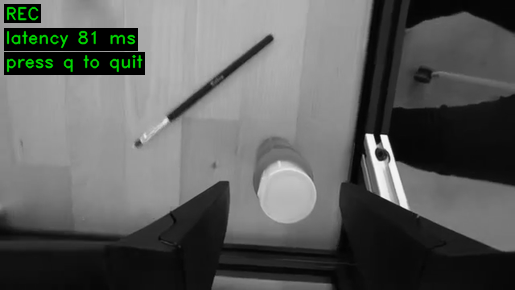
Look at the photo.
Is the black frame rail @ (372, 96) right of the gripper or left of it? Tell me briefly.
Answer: For the black frame rail @ (372, 96), it's right.
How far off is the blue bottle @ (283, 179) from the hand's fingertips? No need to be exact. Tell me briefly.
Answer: 1 cm from the fingertips.
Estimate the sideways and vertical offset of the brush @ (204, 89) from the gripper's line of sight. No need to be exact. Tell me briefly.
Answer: I'd say 5 cm left and 3 cm up.
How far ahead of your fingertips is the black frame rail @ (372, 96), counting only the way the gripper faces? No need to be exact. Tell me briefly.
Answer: Something like 12 cm.
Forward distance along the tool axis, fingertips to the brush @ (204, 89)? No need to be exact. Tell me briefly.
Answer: 11 cm or so.
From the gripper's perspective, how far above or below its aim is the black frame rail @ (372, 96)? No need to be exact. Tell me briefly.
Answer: Move 2 cm up.
